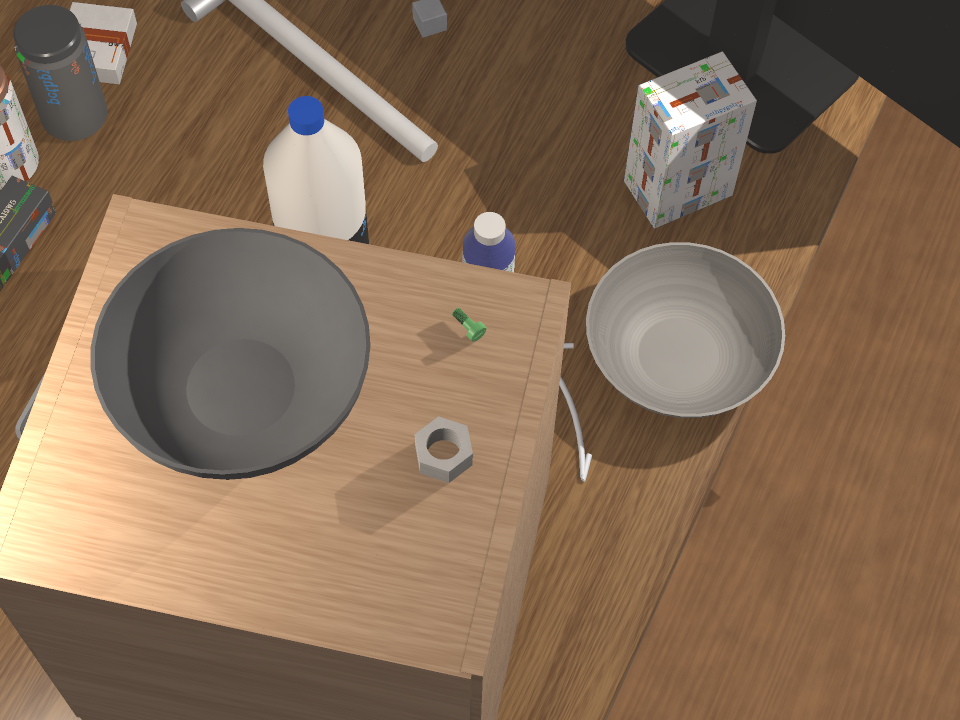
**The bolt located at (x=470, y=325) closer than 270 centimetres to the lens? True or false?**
true

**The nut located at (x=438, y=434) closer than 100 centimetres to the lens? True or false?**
false

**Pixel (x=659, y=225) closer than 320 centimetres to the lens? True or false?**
true

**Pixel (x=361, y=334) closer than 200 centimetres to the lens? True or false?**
true

